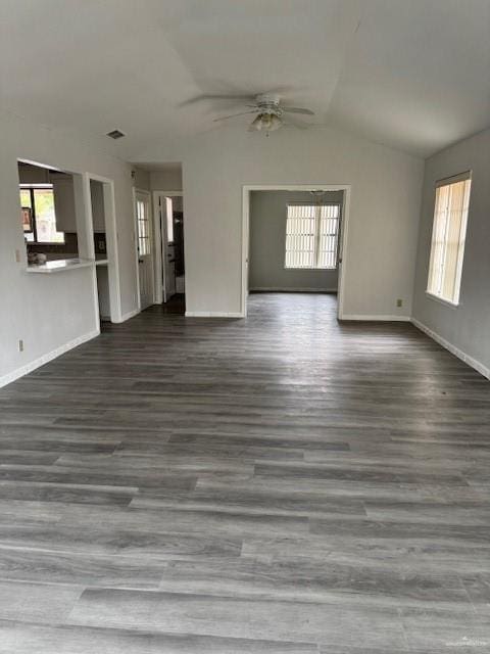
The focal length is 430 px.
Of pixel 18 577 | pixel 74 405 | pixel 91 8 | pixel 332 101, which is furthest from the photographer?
pixel 332 101

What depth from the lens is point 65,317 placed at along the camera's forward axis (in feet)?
17.2

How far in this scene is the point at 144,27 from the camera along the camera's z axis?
3.39 meters

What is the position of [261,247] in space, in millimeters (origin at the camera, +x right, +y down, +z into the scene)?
(424, -1990, 10781)

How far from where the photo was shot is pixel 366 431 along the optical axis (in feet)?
10.6

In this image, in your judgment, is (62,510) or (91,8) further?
(91,8)

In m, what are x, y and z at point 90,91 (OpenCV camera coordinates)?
(-1.52, -2.31, 4.21)

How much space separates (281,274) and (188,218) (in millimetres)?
4217

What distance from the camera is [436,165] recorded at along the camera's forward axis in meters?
6.13

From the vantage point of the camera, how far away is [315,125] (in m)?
6.62

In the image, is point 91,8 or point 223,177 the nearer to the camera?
point 91,8

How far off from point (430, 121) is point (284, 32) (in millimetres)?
2236

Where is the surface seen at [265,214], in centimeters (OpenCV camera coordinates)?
(52, -280, 1062)

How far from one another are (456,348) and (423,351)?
1.27 feet

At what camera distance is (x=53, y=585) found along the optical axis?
181cm

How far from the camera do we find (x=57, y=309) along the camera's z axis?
5035mm

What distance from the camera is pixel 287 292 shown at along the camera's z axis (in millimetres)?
10625

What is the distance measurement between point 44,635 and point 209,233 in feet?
20.2

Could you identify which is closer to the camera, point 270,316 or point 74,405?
point 74,405

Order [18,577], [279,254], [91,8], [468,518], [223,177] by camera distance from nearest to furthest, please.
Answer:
[18,577] → [468,518] → [91,8] → [223,177] → [279,254]

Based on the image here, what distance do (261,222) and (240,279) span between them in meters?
3.87

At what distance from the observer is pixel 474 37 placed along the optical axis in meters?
3.01

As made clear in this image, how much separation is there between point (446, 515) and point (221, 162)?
6.03 m
